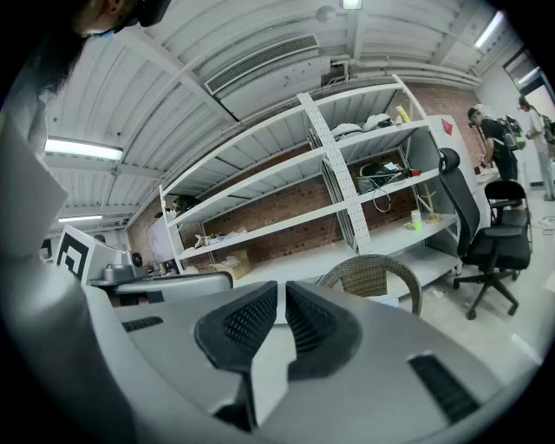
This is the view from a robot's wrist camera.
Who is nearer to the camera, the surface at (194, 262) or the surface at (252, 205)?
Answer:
the surface at (252, 205)
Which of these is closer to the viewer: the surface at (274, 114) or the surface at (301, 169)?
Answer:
the surface at (301, 169)
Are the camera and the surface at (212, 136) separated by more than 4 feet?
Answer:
yep
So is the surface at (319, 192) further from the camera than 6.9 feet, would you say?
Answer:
nope
